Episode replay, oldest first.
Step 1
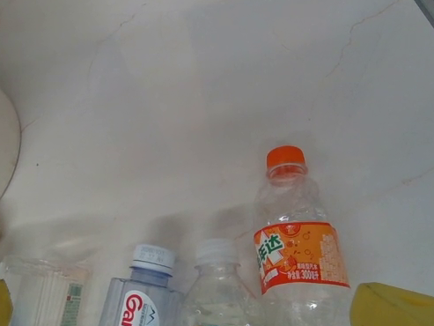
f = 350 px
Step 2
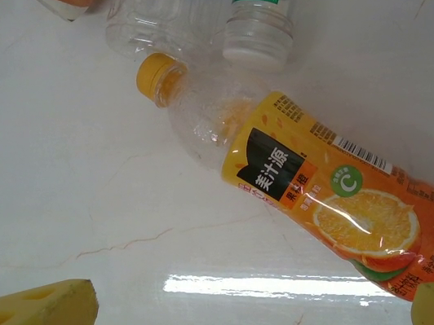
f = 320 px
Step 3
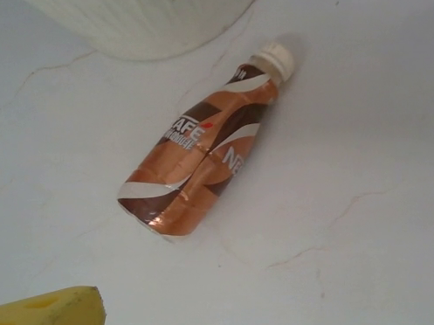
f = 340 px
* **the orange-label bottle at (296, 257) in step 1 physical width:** 5cm
